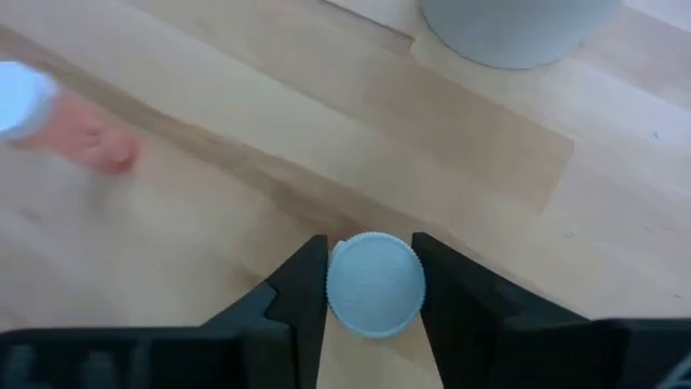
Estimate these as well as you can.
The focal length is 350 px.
Input: how far between pixel 484,293 and the round white cap at 375,283
Give it in cm.
Output: roughly 2.8cm
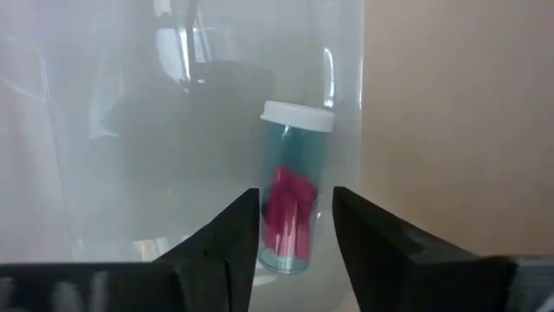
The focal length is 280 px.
Input: how far between pixel 491,194 and pixel 52,76
Give it in cm.
Output: roughly 19.8cm
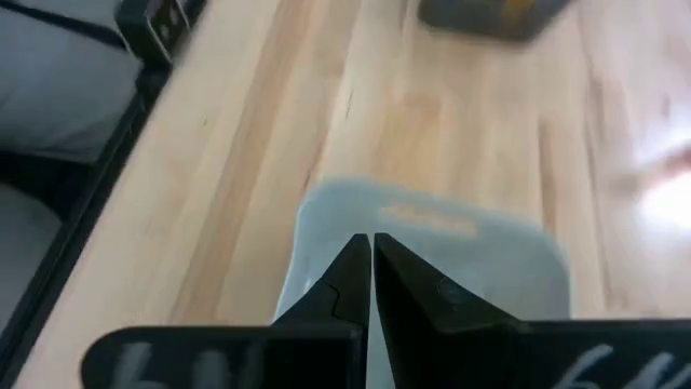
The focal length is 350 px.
Input: how far between pixel 497,42 and pixel 39,96
Give it in cm.
Output: roughly 64.1cm
